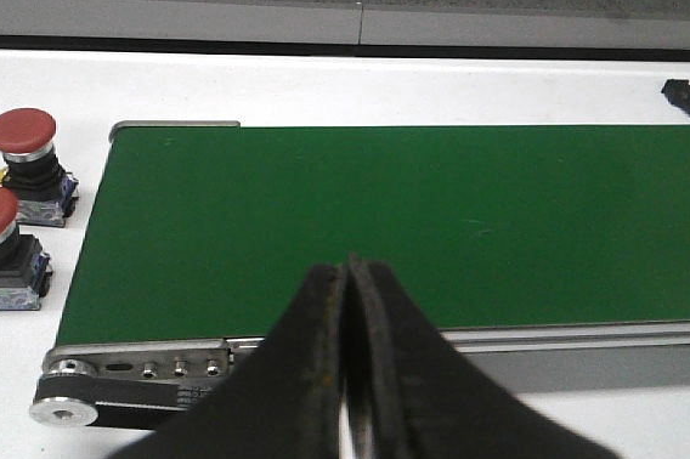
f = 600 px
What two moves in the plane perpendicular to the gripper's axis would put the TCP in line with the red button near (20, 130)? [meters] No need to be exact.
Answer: The gripper should go 0.19 metres left and 0.03 metres down.
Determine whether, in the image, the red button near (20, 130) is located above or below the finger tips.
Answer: The red button near (20, 130) appears above the finger tips in the image.
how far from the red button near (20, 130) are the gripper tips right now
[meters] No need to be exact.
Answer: The red button near (20, 130) is 0.31 metres away.
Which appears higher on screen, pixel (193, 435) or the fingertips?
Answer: In the picture, the fingertips appear higher than pixel (193, 435).
